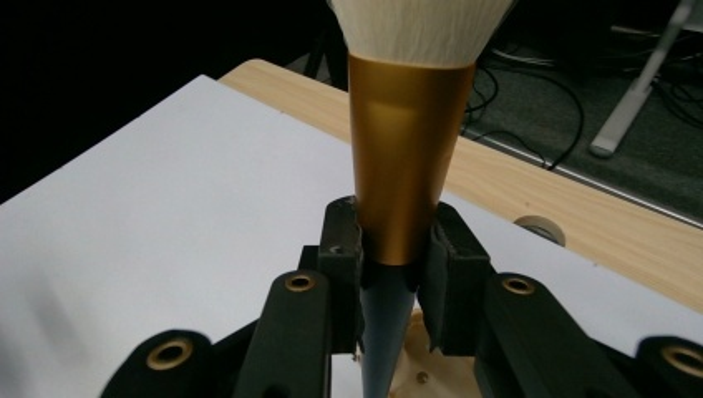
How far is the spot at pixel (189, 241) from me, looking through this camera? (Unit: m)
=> roughly 0.384 metres
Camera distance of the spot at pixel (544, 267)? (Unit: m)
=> roughly 0.301 metres
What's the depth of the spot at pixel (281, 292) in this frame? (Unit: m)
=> roughly 0.066 metres
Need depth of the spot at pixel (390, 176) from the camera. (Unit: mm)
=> roughly 72 millimetres
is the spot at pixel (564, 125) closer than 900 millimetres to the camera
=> no
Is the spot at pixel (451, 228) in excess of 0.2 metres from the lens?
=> no
